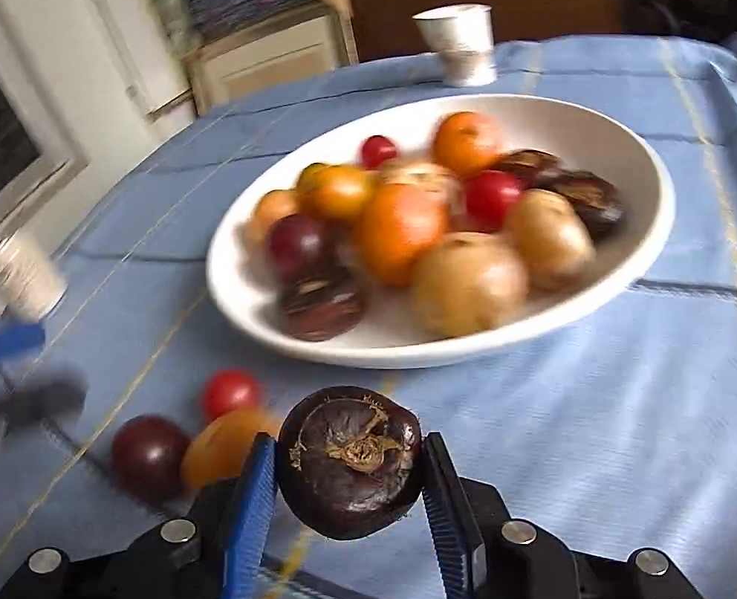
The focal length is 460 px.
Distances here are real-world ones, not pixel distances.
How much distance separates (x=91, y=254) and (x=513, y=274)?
0.446 metres

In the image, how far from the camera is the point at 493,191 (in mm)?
220

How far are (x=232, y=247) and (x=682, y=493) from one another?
25.3 cm

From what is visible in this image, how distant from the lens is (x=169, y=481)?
16.8 centimetres

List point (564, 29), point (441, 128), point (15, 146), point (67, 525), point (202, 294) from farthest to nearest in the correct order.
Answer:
point (15, 146) > point (564, 29) > point (202, 294) > point (441, 128) > point (67, 525)

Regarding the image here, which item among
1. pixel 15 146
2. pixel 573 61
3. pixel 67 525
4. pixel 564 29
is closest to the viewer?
pixel 67 525

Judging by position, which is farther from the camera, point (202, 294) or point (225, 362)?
point (202, 294)

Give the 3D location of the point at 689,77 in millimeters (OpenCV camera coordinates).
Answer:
(325, -230, 340)

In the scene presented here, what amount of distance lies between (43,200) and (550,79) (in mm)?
1401

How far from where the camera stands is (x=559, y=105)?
10.81 inches

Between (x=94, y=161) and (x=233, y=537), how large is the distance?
5.095ft

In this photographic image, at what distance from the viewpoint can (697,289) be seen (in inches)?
6.88

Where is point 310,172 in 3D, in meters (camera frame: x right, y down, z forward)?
(-0.033, -0.074, 0.256)

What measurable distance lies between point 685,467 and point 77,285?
0.486 meters

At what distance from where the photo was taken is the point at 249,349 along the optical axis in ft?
0.780

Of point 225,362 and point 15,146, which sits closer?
point 225,362

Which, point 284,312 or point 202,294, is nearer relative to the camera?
point 284,312

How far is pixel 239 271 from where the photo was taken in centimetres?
24.6

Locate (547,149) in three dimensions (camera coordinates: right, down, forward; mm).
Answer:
(120, -102, 279)

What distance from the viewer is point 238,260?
0.833 ft

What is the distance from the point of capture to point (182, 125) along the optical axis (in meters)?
1.526

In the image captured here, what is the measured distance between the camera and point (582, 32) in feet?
3.148

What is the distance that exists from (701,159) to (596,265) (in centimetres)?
16.1
